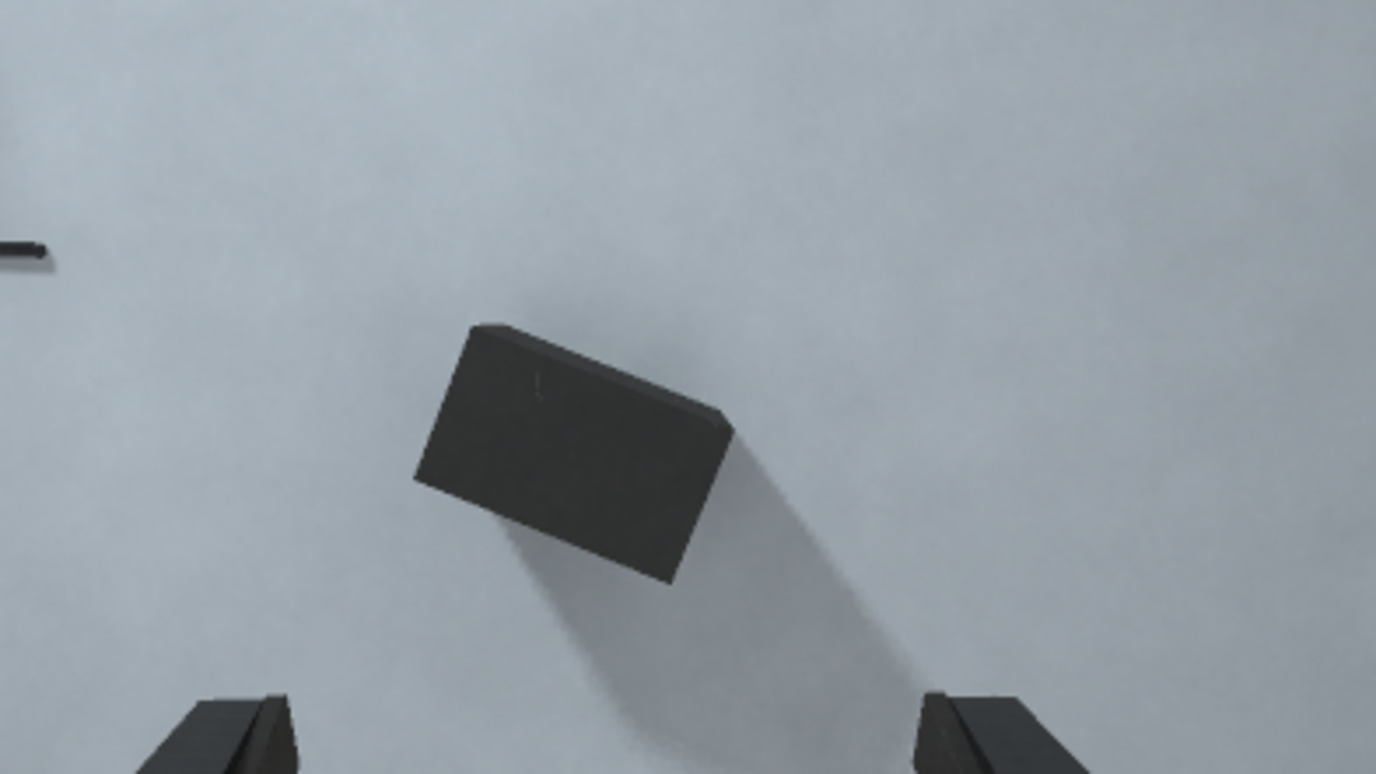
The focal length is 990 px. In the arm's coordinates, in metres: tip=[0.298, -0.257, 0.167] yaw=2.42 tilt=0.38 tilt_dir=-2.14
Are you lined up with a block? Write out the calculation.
Block: pixel (575, 450)
Going straight down, the gripper lands at: (634, 454)
Gap right in the picture ≈ -0.018 m
Gap up in the picture ≈ 0.002 m
Picture right, in the arm's axes = (cos(yaw), sin(yaw)) = (cos(2.42), sin(2.42)) = (-0.751, 0.661)
Picture up, in the arm's axes = (-sin(yaw), cos(yaw)) = (-0.661, -0.751)
Move = gap right * picture right + gap up * picture up = -0.018 * (-0.751, 0.661) + 0.002 * (-0.661, -0.751) = (0.012, -0.013) m
Goal = tip + move = (0.298, -0.257) + (0.012, -0.013) = (0.310, -0.270) m
Length of the move = sqrt(0.012^2 + (-0.013)^2) = 0.018 m
Lined up (within 0.02 m)? 0.018 < 0.02, so yes
